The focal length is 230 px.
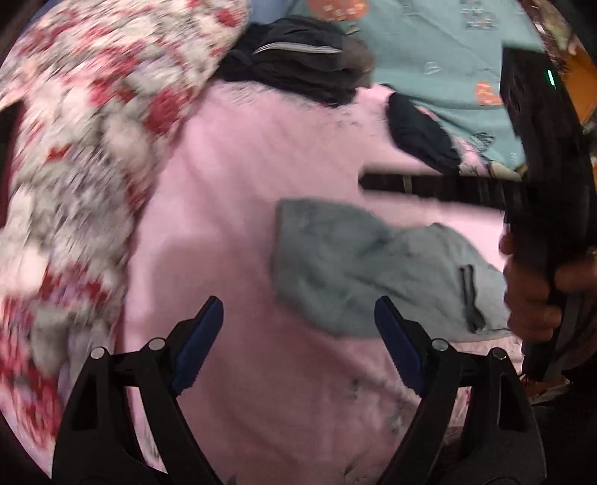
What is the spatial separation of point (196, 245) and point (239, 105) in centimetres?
26.7

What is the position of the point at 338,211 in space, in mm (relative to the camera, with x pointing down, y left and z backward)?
(-31, -47, -268)

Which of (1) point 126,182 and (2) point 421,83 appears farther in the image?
(2) point 421,83

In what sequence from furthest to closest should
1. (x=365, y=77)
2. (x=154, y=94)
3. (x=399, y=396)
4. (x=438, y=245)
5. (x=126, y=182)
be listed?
1. (x=365, y=77)
2. (x=438, y=245)
3. (x=399, y=396)
4. (x=154, y=94)
5. (x=126, y=182)

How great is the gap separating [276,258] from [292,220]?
42mm

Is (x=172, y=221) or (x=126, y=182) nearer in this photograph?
(x=126, y=182)

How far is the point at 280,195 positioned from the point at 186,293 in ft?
0.504

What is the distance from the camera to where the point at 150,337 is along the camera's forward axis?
0.491 ft

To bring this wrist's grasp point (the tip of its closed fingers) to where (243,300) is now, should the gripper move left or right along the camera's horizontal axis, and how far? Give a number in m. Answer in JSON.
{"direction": "left", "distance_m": 0.048}

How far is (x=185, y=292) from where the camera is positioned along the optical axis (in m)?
0.181

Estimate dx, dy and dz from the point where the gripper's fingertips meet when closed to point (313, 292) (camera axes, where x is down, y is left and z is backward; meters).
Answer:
(0.017, -0.015, -0.085)

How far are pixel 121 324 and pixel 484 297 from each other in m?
0.501

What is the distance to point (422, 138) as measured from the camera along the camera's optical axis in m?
0.408

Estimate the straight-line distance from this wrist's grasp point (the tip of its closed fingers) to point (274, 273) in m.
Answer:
0.089

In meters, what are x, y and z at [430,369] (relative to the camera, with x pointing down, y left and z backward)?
(0.046, -0.046, -0.061)

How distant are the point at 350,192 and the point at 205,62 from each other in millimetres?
280

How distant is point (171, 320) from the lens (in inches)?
6.46

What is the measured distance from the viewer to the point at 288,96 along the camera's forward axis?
38.8 centimetres

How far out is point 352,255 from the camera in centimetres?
24.6

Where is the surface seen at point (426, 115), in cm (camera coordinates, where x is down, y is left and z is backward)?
(-31.7, -33.2, -46.3)

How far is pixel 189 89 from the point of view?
208mm

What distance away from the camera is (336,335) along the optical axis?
201 mm

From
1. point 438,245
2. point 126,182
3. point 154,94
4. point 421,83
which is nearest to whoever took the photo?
point 126,182

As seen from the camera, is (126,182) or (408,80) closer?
(126,182)

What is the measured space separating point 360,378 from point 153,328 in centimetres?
19.2

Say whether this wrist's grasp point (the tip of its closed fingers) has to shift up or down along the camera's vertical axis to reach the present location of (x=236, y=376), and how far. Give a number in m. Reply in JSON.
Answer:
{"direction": "down", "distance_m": 0.078}

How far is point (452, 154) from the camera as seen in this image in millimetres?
438
